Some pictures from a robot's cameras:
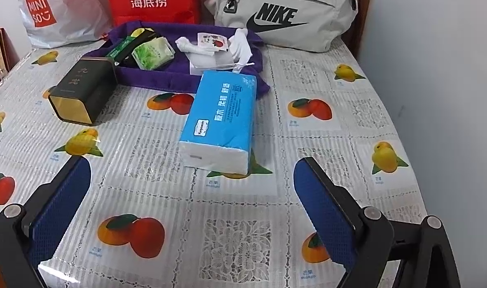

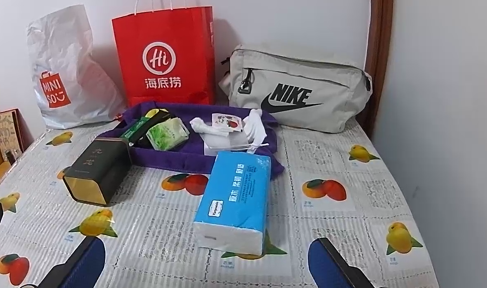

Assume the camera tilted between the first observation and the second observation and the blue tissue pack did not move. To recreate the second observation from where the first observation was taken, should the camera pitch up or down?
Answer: Up.
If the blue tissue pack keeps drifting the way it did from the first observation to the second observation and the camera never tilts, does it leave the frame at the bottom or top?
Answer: Bottom.
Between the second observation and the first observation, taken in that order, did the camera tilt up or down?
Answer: Down.
